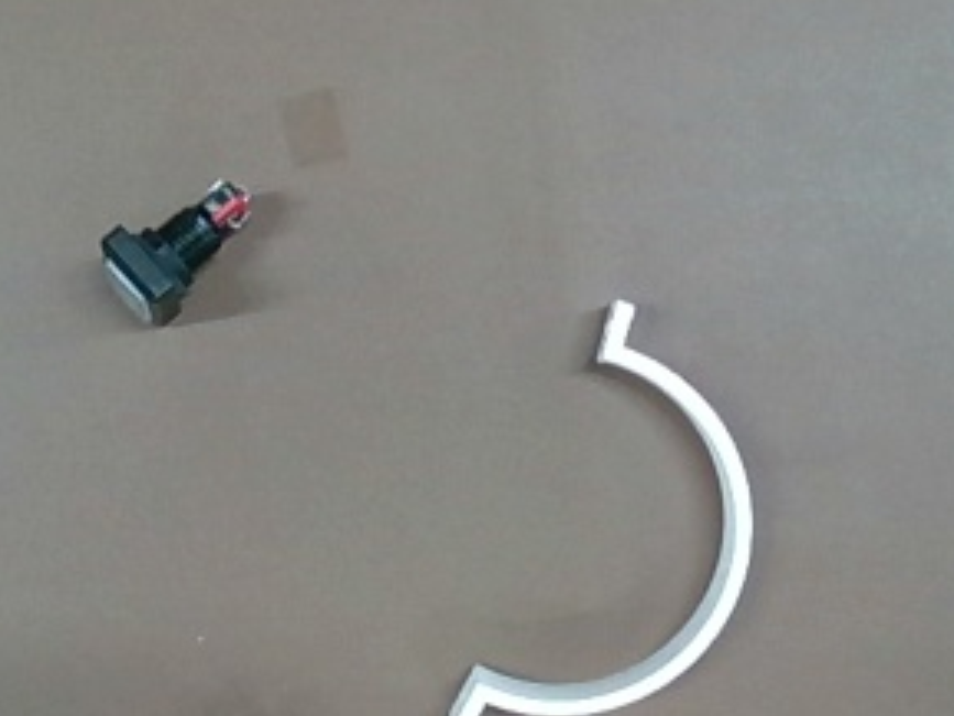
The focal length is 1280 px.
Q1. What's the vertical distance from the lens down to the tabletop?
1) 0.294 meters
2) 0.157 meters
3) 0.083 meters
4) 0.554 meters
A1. 4)

